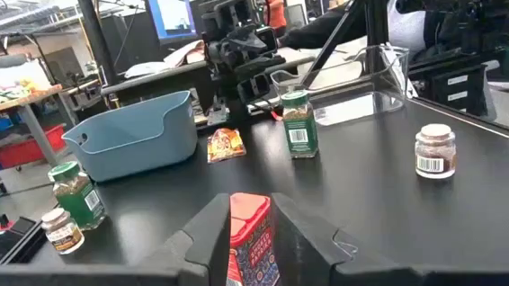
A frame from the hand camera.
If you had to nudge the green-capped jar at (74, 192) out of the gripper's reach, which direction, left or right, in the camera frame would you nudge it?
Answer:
Left.
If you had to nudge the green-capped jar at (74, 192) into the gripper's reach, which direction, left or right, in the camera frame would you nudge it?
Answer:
Right.
